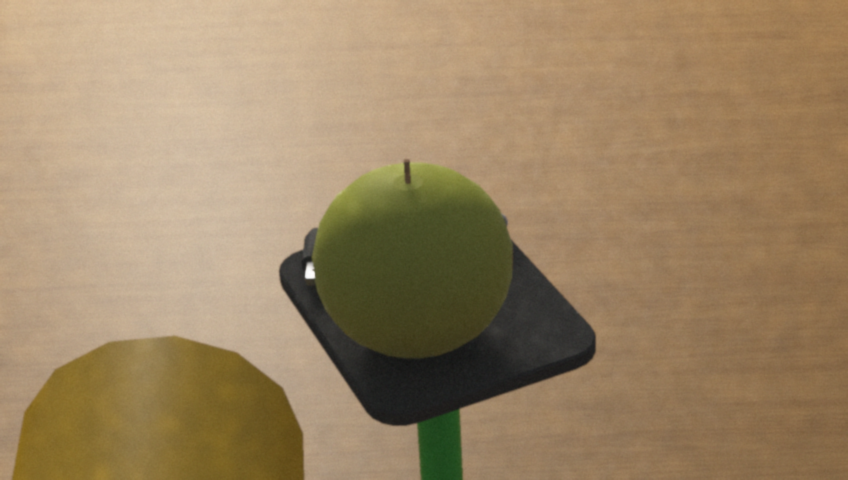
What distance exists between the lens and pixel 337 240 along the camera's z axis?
0.659m

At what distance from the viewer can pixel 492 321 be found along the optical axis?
0.712 m

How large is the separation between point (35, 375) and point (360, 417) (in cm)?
20.6

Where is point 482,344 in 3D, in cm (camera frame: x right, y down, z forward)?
(2.4, 4.4, 69.9)

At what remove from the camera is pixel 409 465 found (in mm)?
936

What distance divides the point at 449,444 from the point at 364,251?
0.481ft

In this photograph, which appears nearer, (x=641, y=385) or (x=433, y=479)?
(x=433, y=479)

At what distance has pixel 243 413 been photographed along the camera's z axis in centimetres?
39.6

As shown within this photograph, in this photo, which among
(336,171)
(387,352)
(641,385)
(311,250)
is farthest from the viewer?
(336,171)

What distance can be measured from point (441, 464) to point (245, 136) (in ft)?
1.720

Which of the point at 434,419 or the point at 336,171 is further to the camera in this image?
the point at 336,171

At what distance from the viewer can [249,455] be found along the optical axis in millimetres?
386

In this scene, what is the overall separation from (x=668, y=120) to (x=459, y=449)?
0.522 metres

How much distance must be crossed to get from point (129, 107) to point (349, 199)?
0.653 m

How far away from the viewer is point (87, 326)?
3.466 ft

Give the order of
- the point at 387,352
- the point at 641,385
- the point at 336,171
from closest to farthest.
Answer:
1. the point at 387,352
2. the point at 641,385
3. the point at 336,171

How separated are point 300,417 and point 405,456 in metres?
0.072

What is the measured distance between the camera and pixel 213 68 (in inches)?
52.34

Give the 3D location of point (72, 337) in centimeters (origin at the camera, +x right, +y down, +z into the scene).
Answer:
(-22.0, 6.1, 104.8)

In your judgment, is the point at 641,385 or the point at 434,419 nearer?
the point at 434,419

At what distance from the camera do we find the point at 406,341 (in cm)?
66.1

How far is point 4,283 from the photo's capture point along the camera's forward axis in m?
1.099

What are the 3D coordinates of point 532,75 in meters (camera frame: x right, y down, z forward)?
(0.084, -0.127, 1.295)
